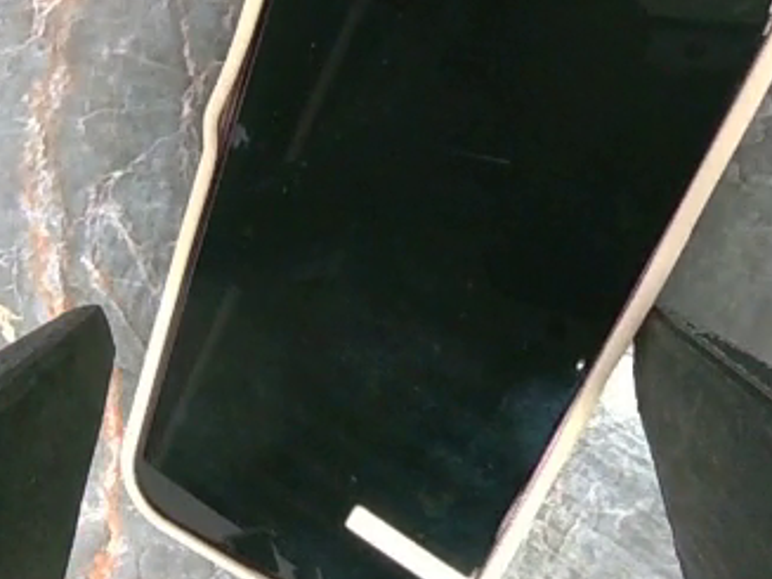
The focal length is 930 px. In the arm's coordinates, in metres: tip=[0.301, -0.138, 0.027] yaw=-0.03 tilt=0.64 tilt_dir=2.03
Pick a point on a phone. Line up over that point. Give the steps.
Phone: pixel (525, 8)
Where the gripper would land: (384, 313)
Gap right in the image: about 0.021 m
Gap up in the image: about 0.052 m
Image right, in the arm's axes = (cos(yaw), sin(yaw)) = (cos(-0.03), sin(-0.03)) = (1.000, -0.030)
Image up, in the arm's axes = (-sin(yaw), cos(yaw)) = (0.030, 1.000)
Move = gap right * image right + gap up * image up = 0.021 * (1.000, -0.030) + 0.052 * (0.030, 1.000) = (0.023, 0.051) m
New position = tip + move = (0.301, -0.138) + (0.023, 0.051) = (0.324, -0.087) m
Length of the move = sqrt(0.023^2 + 0.051^2) = 0.056 m
Lined up before the move (within 0.02 m)? 0.056 >= 0.02, so no
